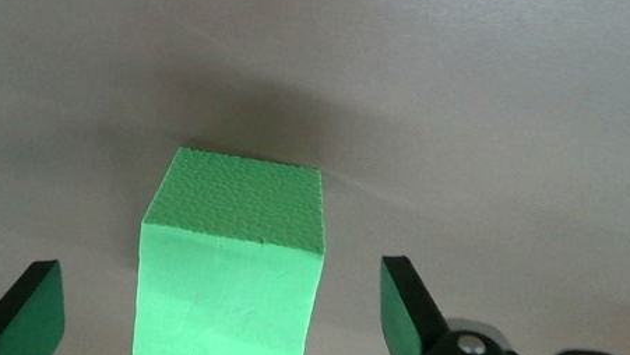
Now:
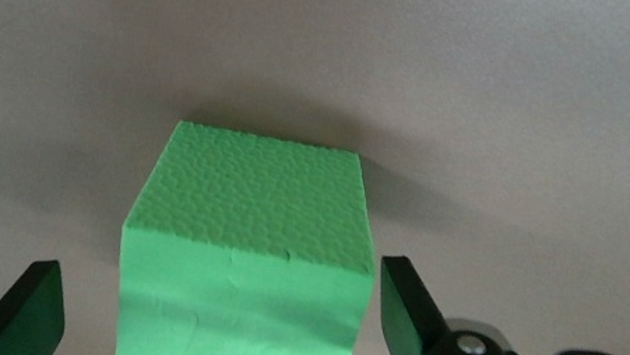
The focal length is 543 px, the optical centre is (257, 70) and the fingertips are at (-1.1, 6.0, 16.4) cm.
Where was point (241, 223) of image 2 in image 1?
[227, 220]
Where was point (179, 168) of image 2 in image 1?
[180, 182]
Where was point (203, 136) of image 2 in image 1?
[198, 158]
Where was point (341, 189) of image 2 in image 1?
[304, 196]
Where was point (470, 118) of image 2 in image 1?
[422, 126]
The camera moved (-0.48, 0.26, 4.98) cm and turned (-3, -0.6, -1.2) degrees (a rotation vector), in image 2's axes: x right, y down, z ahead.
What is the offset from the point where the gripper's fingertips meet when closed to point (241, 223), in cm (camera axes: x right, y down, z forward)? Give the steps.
Same point in image 1: (227, 220)
Lens distortion: small
Corrected for the turn = (227, 220) rotated by (3, 0.6, 1.2) degrees = (230, 189)
Parallax in y = 189 - 223 = -34 px
Pixels from centre = 189 - 70 = 119 px
Depth = (focal length * move down - pixels from centre * move ahead) / parallax = (543 * 0.26 - 119 * 4.98) / (-34) = (141.18 - 592.62) / (-34) = -451.44 / (-34) = 13.3 cm
Right of the camera = (x - centre x) * depth / focal length = (241 - 257) * 13.3 / 543 = -0.4 cm
Down from the camera = (y - centre y) * depth / focal length = (223 - 70) * 13.3 / 543 = 3.7 cm
From the fingertips = (right, down, depth) - fingertips = (-0.4, 3.7, 13.3) - (-1.1, 6.0, 16.4) = (0.7, -2.3, -3.1) cm
If I closed now, would that point be between the fingertips? no
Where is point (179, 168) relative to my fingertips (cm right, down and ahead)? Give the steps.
Same point in image 1: (180, 182)
Lens distortion: small
Corrected for the turn = (180, 182) rotated by (3, 0.6, 1.2) degrees = (184, 151)
Parallax in y = 151 - 168 = -17 px
Pixels from centre = 151 - 70 = 81 px
Depth = (focal length * move down - pixels from centre * move ahead) / parallax = (543 * 0.26 - 81 * 4.98) / (-17) = (141.18 - 403.38) / (-17) = -262.2 / (-17) = 15.4 cm
Right of the camera = (x - centre x) * depth / focal length = (179 - 257) * 15.4 / 543 = -2.2 cm
Down from the camera = (y - centre y) * depth / focal length = (168 - 70) * 15.4 / 543 = 2.8 cm
From the fingertips = (right, down, depth) - fingertips = (-2.2, 2.8, 15.4) - (-1.1, 6.0, 16.4) = (-1.1, -3.2, -1.0) cm
If I closed now, would that point be between the fingertips? no
